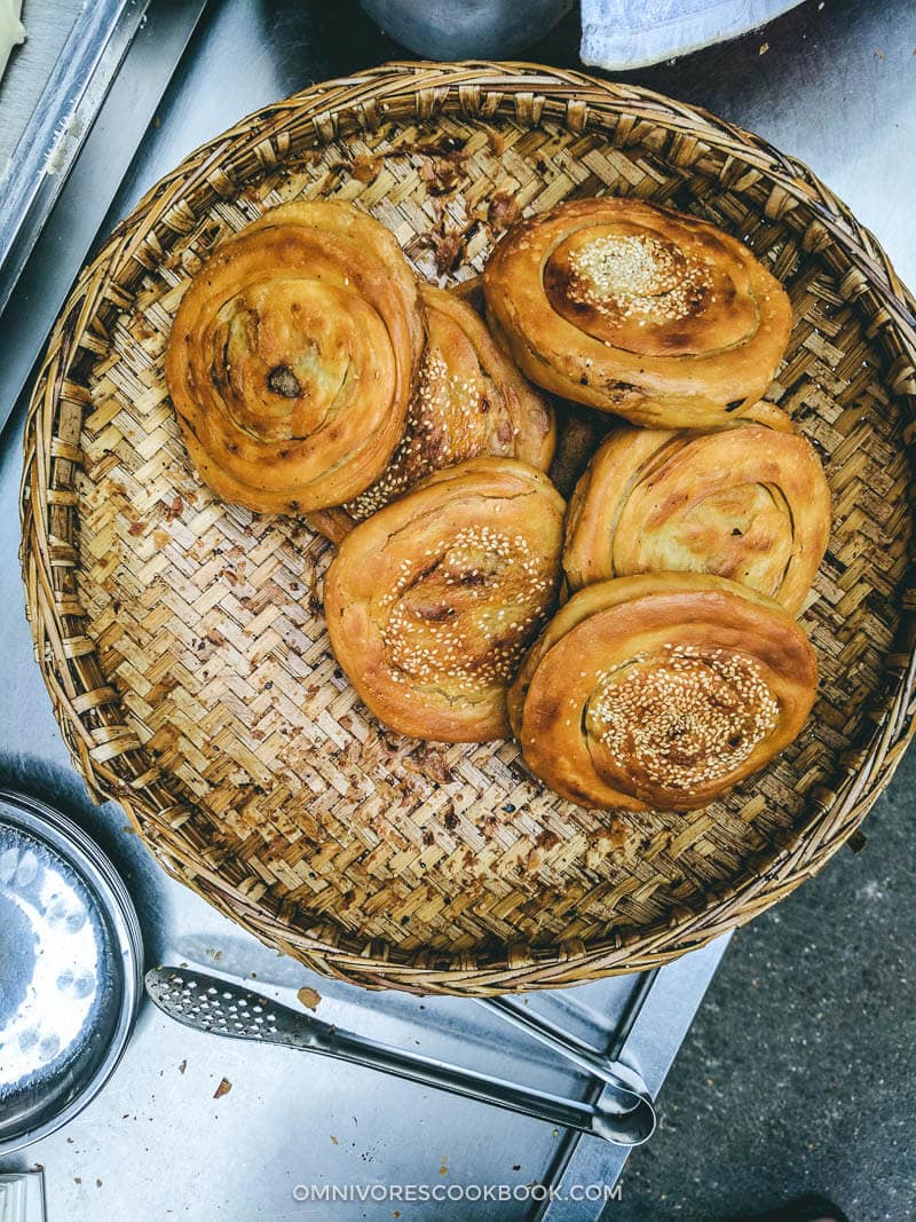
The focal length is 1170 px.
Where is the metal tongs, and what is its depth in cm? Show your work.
Pixel: (373, 1055)
Endpoints: (147, 988), (653, 1113)
Size in the image = sqrt((653 - 147)^2 + (1113 - 988)^2) = 521 px
Actual size: about 25.5 cm
Distance from the camera = focal length * actual size / size in the image = 1170 * 25.5 / 521 = 57.3 cm
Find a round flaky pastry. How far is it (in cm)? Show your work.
Pixel: (638, 312)
Endpoints: (487, 266), (782, 356)
Size in the image = sqrt((782 - 487)^2 + (356 - 266)^2) = 308 px
Actual size: about 11.8 cm
Distance from the camera = focal length * actual size / size in the image = 1170 * 11.8 / 308 = 44.8 cm
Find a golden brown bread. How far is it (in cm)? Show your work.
Pixel: (295, 359)
Endpoints: (259, 510), (334, 204)
Size in the image = sqrt((334 - 259)^2 + (510 - 204)^2) = 315 px
Actual size: about 12.4 cm
Distance from the camera = focal length * actual size / size in the image = 1170 * 12.4 / 315 = 46.1 cm
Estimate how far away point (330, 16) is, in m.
0.554
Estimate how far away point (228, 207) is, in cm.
51.5
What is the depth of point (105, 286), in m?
0.489
